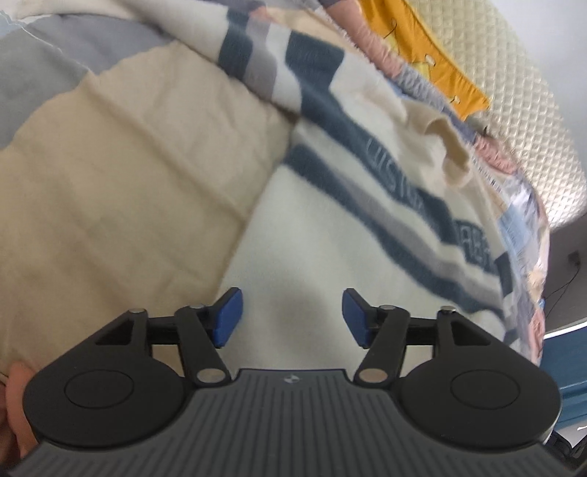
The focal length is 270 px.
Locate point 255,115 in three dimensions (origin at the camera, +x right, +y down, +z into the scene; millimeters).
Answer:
(-40, -118, 265)

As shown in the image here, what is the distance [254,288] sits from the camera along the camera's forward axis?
0.182 metres

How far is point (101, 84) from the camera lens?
172 mm

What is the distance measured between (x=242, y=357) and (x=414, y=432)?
13.8 centimetres

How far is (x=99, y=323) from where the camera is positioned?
0.122 m

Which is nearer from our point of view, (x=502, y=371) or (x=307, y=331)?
(x=502, y=371)

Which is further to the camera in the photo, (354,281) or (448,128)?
(448,128)

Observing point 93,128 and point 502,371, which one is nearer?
point 502,371

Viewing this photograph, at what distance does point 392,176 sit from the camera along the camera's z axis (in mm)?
346

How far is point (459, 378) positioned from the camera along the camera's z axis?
5.3cm

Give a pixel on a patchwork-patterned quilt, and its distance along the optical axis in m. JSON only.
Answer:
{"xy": [521, 220], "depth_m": 0.685}

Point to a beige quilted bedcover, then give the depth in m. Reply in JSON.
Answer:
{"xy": [121, 191], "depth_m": 0.159}

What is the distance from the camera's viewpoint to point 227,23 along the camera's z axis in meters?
0.248

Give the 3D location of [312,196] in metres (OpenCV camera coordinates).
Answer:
(0.016, -0.030, 0.246)

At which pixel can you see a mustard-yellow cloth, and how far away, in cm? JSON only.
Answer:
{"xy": [437, 62], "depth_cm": 75.3}

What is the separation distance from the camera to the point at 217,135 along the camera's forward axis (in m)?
0.227

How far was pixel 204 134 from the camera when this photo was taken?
8.59 inches

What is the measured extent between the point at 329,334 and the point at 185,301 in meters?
0.106

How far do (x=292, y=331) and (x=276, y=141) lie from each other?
0.180 m

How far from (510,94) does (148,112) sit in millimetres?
1282
